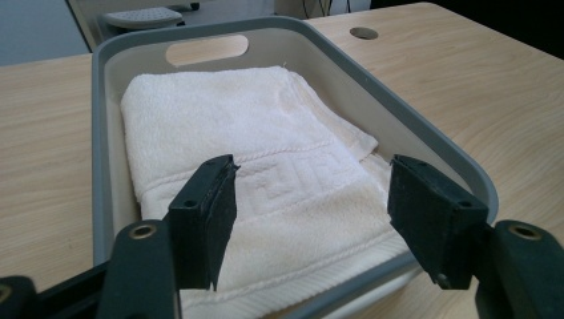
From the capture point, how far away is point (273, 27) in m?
0.296

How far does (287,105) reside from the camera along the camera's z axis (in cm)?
25.0

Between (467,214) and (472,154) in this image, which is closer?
(467,214)

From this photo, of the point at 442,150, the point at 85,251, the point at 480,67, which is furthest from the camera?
the point at 480,67

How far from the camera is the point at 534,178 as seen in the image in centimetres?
27.8

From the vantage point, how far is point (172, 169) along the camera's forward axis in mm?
179

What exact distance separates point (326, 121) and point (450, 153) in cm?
10.1

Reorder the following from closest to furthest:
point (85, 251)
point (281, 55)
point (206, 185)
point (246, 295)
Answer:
point (206, 185), point (246, 295), point (85, 251), point (281, 55)

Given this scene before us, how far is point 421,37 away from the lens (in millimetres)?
490

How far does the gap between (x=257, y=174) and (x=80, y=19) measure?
132.9cm

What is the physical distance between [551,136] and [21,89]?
2.006 ft

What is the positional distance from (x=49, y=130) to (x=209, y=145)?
0.682ft

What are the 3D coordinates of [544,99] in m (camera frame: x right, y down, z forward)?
(0.347, -0.079, 0.376)

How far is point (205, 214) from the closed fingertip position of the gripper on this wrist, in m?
0.050

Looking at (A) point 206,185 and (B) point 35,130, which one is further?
(B) point 35,130

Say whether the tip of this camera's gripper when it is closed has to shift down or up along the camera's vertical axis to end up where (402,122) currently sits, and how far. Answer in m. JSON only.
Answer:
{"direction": "up", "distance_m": 0.032}

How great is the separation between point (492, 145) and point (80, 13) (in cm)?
139.9

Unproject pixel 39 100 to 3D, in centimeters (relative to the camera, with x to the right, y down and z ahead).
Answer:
(-27.3, -6.6, 32.3)

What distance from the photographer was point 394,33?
0.493m

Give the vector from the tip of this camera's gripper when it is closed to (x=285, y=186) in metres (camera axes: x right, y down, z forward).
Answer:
(-0.008, 0.012, 0.078)

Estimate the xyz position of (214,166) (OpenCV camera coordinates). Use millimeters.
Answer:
(-21, 3, 92)

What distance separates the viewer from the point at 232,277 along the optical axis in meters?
0.148

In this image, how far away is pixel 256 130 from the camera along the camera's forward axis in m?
0.218

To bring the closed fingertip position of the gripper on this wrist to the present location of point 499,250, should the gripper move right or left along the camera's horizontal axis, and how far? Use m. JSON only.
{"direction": "right", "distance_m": 0.036}

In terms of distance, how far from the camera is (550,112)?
0.356 meters

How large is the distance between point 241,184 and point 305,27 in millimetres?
182

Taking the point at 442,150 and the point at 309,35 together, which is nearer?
the point at 442,150
